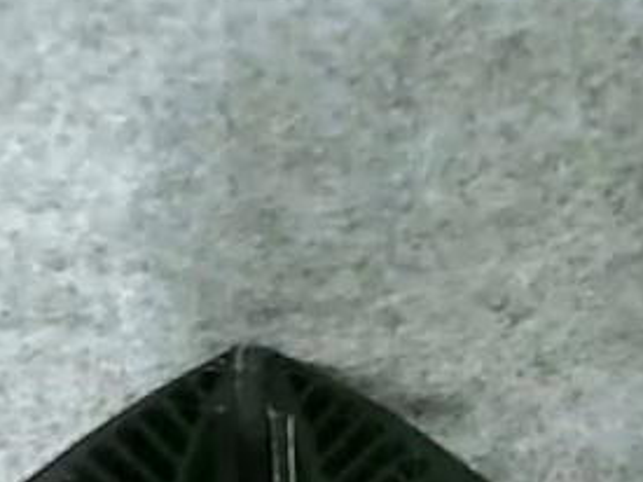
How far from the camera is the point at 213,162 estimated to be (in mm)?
109

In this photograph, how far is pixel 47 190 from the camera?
0.11 metres

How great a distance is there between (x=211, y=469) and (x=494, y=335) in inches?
1.33

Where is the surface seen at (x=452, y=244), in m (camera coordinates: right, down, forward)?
(0.014, 0.000, 0.113)

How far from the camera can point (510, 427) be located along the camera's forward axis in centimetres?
12.2

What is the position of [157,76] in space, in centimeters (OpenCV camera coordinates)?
(-1.6, -1.6, 10.5)

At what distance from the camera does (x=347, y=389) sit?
113mm

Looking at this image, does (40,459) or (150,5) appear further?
(40,459)

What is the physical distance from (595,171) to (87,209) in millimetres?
53

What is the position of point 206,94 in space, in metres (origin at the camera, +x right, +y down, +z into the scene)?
(-0.011, -0.015, 0.106)

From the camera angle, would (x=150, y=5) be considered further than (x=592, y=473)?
No

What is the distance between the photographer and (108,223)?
0.11 meters

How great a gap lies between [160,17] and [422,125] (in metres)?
0.03

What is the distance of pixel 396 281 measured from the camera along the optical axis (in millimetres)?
114

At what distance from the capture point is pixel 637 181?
11.0cm

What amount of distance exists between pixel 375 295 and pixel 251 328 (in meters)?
0.01

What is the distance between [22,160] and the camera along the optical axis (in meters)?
0.11

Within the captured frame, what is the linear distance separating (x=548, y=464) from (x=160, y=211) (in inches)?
2.10

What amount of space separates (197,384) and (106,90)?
0.03 metres

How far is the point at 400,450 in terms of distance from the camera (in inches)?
4.18
